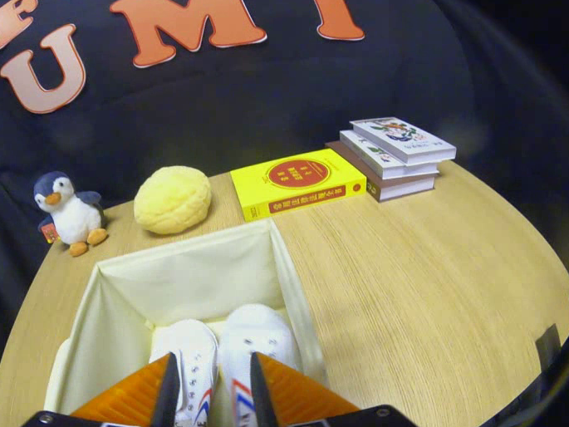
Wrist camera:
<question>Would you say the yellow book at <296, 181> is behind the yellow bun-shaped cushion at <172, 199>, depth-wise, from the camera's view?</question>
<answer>Yes.</answer>
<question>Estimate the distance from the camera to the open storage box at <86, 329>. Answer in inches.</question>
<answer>6.9 inches.</answer>
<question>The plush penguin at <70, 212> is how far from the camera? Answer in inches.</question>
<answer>18.9 inches.</answer>
